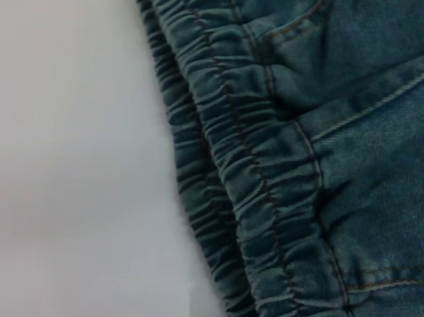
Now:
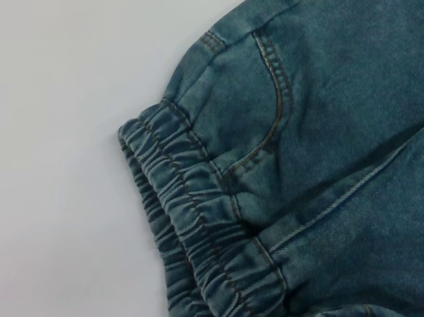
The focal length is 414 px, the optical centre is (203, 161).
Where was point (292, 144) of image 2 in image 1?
[344, 16]
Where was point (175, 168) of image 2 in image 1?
[200, 27]
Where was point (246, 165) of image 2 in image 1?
[286, 34]
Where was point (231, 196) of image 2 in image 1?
[264, 67]
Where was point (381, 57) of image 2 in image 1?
out of view
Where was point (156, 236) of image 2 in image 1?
[168, 107]
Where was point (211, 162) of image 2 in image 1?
[245, 26]
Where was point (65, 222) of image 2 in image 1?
[56, 79]
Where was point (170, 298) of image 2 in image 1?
[180, 180]
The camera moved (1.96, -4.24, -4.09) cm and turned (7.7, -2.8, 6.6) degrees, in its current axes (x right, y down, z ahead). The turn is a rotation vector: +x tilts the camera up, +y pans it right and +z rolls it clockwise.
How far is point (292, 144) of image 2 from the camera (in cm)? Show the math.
In image 1: (344, 16)
Lens distortion: small
Corrected for the turn = (344, 16) rotated by (-7.7, 2.8, -6.6) degrees = (347, 58)
Disparity in y = 58 - 144 = -86 px
Pixels from centre = 58 - 161 = -103 px
Depth = (focal length * move down - pixels from centre * move ahead) / disparity = (414 * (-4.24) - (-103) * (-4.09)) / (-86) = (-1755.36 - 421.27) / (-86) = -2176.63 / (-86) = 25.3 cm
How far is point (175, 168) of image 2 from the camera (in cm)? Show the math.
In image 1: (200, 27)
Lens distortion: small
Corrected for the turn = (200, 27) rotated by (-7.7, 2.8, -6.6) degrees = (208, 86)
Disparity in y = 86 - 168 = -82 px
Pixels from centre = 86 - 161 = -75 px
Depth = (focal length * move down - pixels from centre * move ahead) / disparity = (414 * (-4.24) - (-75) * (-4.09)) / (-82) = (-1755.36 - 306.75) / (-82) = -2062.11 / (-82) = 25.1 cm
